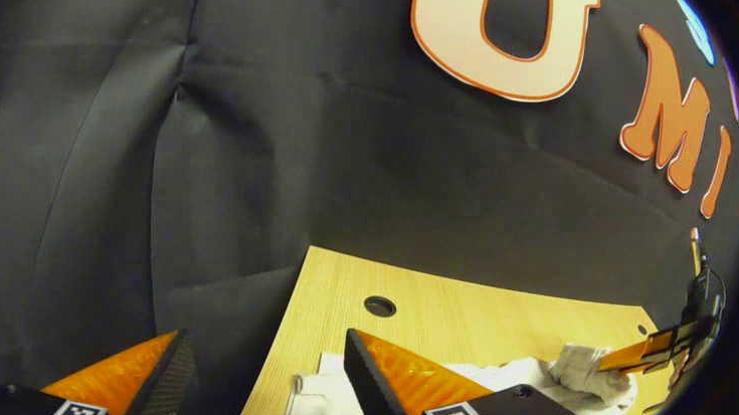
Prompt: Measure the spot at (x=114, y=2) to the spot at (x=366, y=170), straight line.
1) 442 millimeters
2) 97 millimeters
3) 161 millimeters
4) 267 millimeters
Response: 1)

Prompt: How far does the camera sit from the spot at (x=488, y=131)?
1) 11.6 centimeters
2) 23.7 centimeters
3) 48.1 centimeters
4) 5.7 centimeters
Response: 3)

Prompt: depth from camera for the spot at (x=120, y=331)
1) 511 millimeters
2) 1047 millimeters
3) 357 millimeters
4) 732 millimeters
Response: 3)

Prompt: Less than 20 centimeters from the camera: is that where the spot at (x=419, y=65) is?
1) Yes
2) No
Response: 2)

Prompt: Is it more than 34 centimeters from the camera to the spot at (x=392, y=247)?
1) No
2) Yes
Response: 2)

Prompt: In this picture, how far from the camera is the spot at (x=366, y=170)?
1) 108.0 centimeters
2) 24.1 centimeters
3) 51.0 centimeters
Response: 3)

